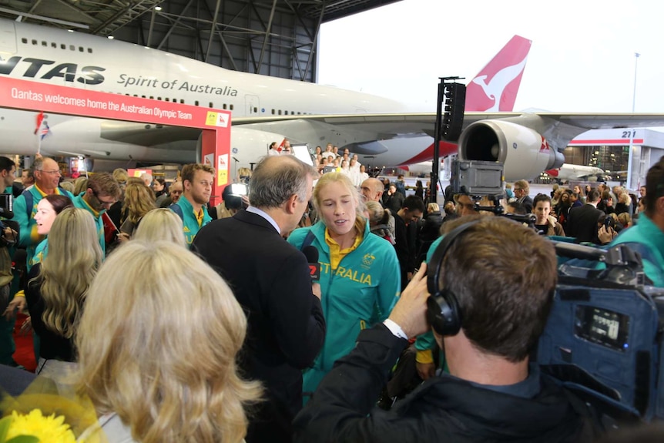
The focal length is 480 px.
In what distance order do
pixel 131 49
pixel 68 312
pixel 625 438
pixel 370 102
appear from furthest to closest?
pixel 370 102
pixel 131 49
pixel 68 312
pixel 625 438

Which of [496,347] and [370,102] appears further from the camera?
[370,102]

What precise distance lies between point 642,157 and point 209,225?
25.2 m

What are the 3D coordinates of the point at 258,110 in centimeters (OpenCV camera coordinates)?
(-199, -301, 1291)

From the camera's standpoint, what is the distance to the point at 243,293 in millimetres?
1657

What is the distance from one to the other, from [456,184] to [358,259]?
0.69m

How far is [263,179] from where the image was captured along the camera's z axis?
188cm

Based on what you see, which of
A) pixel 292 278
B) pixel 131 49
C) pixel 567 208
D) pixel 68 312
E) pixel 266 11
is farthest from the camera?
pixel 266 11

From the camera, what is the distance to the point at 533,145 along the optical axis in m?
6.05

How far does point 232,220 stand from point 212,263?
0.68 feet

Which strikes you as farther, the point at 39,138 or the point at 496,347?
the point at 39,138

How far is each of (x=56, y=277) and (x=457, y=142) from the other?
476cm

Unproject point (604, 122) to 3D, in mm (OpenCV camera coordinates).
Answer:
(4652, -1698, 8141)

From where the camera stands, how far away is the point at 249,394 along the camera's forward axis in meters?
0.97

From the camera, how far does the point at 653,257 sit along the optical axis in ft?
4.88

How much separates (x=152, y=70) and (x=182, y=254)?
11.9m

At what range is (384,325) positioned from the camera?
3.58 ft

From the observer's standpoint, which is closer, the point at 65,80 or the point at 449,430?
the point at 449,430

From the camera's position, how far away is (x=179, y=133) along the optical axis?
1130cm

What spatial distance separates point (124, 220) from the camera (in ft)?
15.0

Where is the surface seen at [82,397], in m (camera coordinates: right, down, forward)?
(-0.46, 0.32, 0.88)

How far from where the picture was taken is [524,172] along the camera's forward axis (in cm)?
618

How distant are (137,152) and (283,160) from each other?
1095 centimetres
